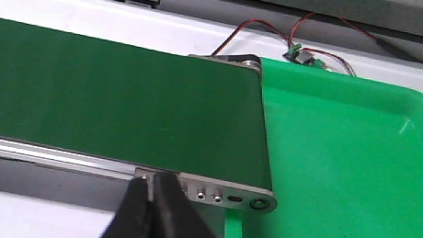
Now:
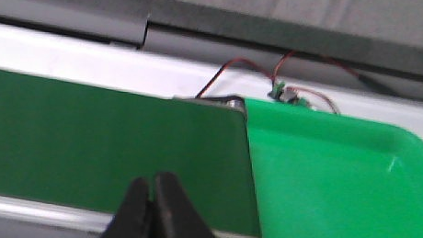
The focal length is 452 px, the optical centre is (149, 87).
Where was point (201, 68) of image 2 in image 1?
[217, 28]
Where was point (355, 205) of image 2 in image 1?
[365, 164]
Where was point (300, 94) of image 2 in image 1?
[316, 56]
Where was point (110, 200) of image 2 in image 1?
[124, 150]
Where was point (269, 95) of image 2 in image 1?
[285, 56]
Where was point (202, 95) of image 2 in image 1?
[217, 54]
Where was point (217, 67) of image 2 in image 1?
[233, 27]
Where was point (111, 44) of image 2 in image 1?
[126, 2]
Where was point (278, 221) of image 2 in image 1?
[288, 177]
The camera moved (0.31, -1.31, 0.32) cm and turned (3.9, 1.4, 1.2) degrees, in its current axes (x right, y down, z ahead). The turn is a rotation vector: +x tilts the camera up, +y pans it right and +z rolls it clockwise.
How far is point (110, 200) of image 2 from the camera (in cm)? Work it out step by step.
In image 1: (124, 150)
Lens distortion: small
Without the rotation = (124, 150) rotated by (-3.9, -1.4, -1.2) degrees = (114, 182)
Shift in y = 182 - 200 = -18 px
Pixels from centre = 182 - 87 = 95 px
Depth = (focal length × move down - pixels from centre × move ahead) / shift = (452 × (-1.31) - 95 × 0.32) / (-18) = (-592.12 - 30.4) / (-18) = -622.52 / (-18) = 34.6 cm
